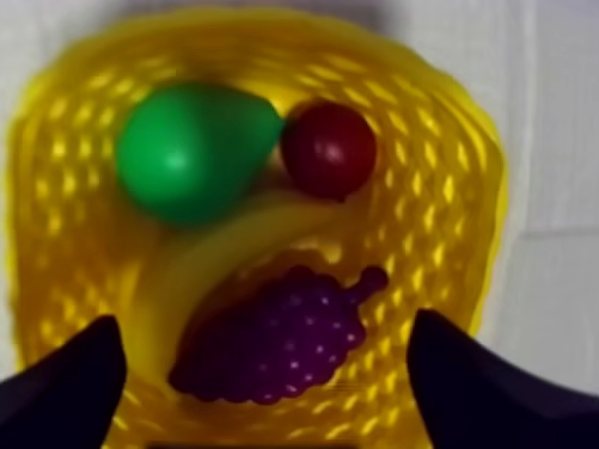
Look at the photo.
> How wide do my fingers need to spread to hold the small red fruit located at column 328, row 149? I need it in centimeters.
~4.5 centimeters
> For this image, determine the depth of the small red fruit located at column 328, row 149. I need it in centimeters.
~21.2 centimeters
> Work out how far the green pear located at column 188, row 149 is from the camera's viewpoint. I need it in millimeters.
~187 millimeters
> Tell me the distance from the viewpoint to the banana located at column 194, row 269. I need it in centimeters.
~22.6 centimeters
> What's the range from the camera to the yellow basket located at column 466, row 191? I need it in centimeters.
~18.8 centimeters
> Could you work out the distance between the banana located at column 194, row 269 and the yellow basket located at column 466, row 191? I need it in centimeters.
~13.3 centimeters
